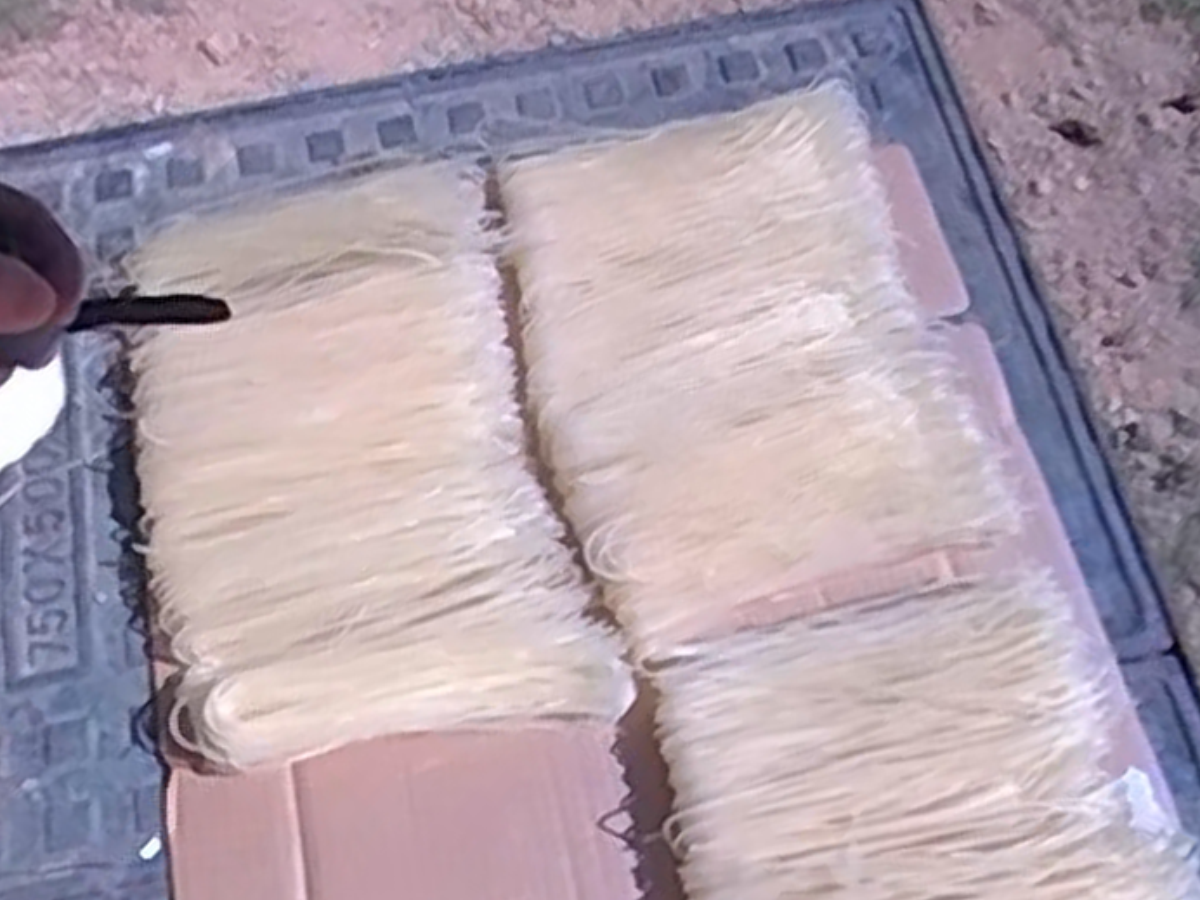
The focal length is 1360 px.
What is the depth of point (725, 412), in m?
0.793
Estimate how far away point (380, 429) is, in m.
0.755
